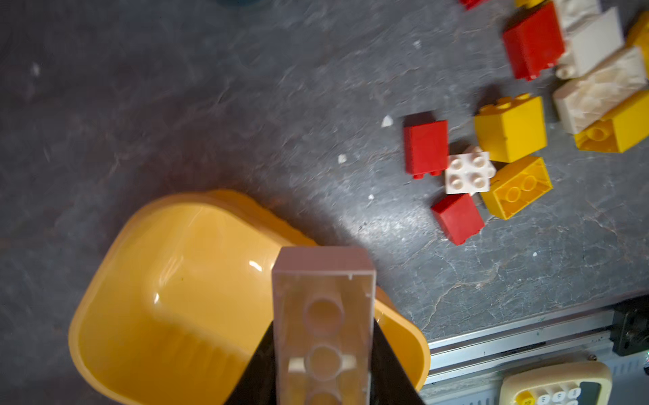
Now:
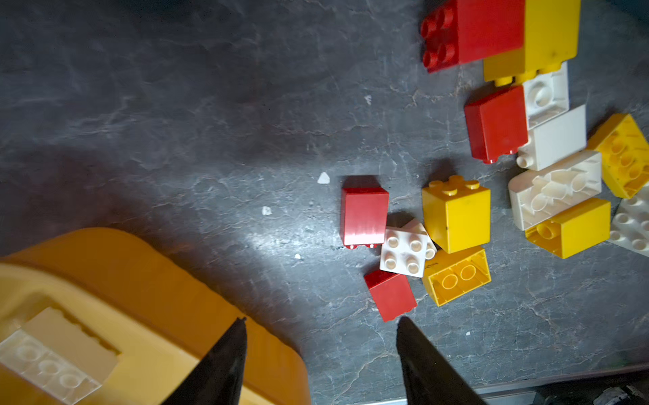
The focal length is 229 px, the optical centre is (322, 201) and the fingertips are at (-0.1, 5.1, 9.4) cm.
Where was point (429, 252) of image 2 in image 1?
[490, 171]
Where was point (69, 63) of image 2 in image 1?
[188, 61]
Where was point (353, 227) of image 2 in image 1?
[419, 157]
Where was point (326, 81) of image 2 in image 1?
[381, 36]
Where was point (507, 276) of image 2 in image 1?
[565, 190]
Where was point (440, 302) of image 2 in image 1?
[507, 215]
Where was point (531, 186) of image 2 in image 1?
[577, 90]
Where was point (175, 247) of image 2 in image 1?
[272, 203]
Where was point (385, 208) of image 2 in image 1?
[445, 135]
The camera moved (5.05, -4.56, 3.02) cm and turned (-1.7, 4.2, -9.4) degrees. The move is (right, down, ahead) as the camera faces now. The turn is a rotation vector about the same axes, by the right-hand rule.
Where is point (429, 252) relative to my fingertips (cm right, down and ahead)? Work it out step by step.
In image 1: (490, 171)
Lens distortion: small, but non-square pixels can throw off triangulation
Depth by eye ≈ 18.4 cm
Right of the camera ≈ 8.7 cm
Down from the camera ≈ 3.9 cm
Offset = (right, down, depth) - fingertips = (8.7, 3.9, 18.4) - (-0.1, 5.1, 9.4) = (8.8, -1.2, 9.0) cm
Between the fingers? no
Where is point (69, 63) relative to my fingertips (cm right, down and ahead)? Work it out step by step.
In image 1: (188, 61)
Lens distortion: small
Without the rotation = (188, 61) rotated by (1.7, -4.2, 9.4) degrees = (189, 22)
Disparity in x = 189 - 69 = 120 px
Pixels from centre = 189 - 322 = -133 px
Depth = (focal length * move right - pixels from centre * move ahead) / disparity = (229 * 5.05 - (-133) * 3.02) / 120 = (1156.45 - (-401.66)) / 120 = 1558.11 / 120 = 13.0 cm
Right of the camera ≈ -14.4 cm
Down from the camera ≈ -7.4 cm
Offset = (right, down, depth) - fingertips = (-14.4, -7.4, 13.0) - (-0.1, 5.1, 9.4) = (-14.3, -12.5, 3.6) cm
Between the fingers? no
